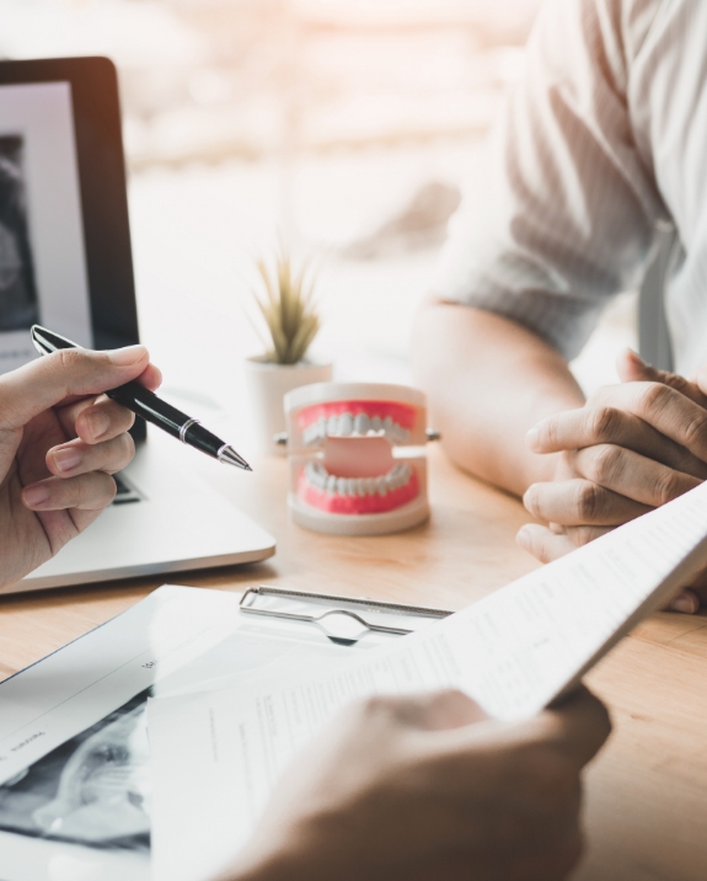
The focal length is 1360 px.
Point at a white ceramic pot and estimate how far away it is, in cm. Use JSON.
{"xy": [274, 393], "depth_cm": 94.3}
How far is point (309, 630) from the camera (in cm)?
65.6
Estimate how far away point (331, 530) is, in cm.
79.8
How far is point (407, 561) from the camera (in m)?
0.762
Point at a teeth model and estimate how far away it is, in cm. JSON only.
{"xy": [358, 490], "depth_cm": 80.2}
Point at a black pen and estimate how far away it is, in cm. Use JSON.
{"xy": [151, 406], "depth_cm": 67.9}
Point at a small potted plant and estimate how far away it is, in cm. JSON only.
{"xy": [283, 343], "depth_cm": 95.1}
